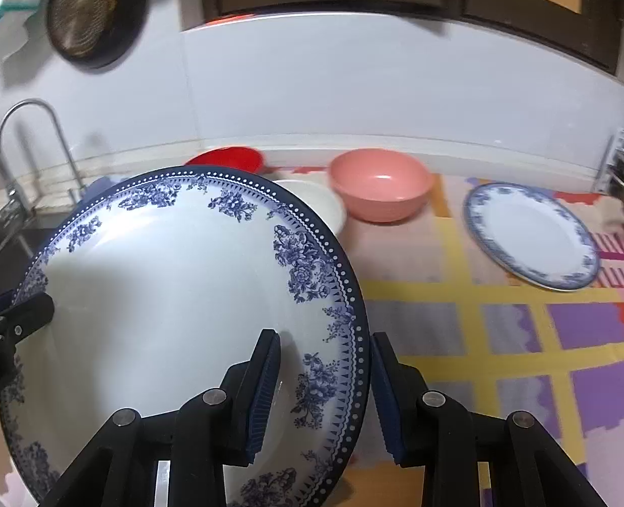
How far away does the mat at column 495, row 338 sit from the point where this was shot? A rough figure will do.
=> 10 in.
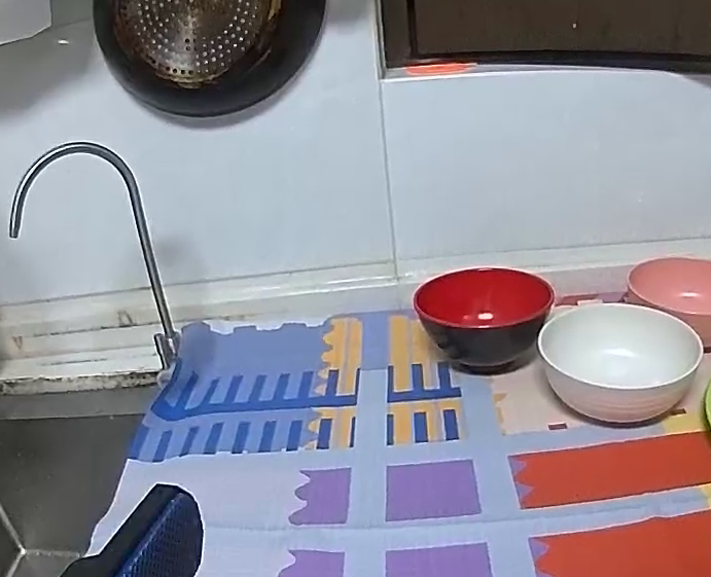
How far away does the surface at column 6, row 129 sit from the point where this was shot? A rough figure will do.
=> 24 in.
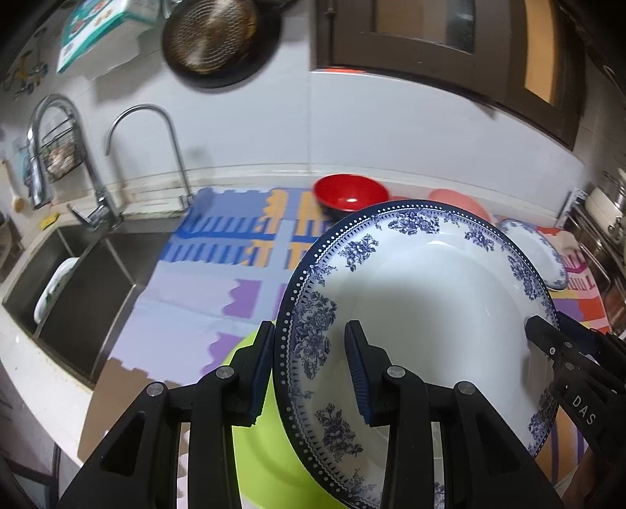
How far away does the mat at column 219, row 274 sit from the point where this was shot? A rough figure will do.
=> 13 in.
